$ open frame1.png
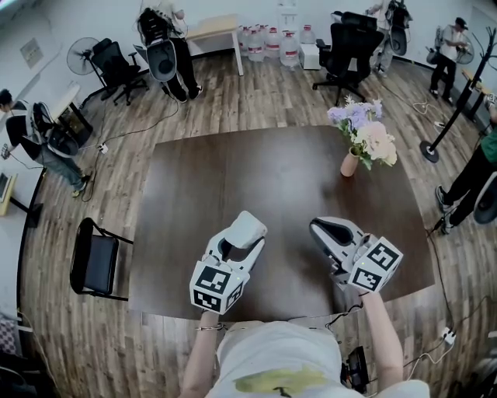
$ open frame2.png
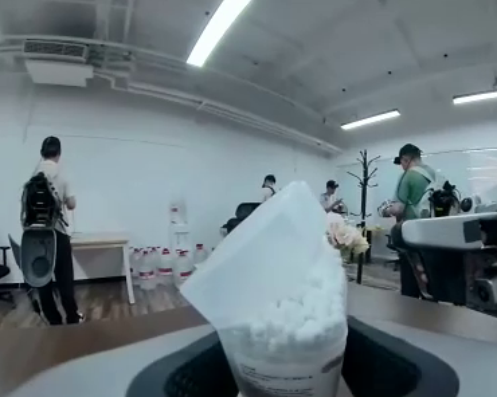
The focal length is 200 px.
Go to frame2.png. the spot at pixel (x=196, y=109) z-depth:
311cm.
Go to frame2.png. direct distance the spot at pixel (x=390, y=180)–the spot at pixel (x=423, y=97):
197cm.
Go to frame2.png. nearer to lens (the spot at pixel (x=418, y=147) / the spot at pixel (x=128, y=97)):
The spot at pixel (x=128, y=97).
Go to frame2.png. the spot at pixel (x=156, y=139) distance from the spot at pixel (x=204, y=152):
79cm.
